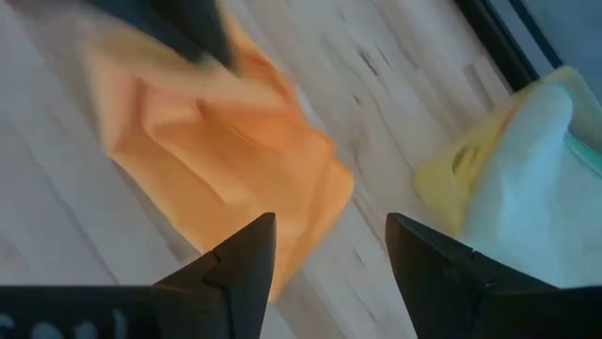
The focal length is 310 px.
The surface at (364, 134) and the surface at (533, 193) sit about 15.4 centimeters from each other.
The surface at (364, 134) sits 30.5 centimeters from the camera.
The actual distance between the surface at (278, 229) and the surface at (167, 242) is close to 9.2 centimeters.
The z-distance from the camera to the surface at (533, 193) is 25.7 centimeters.
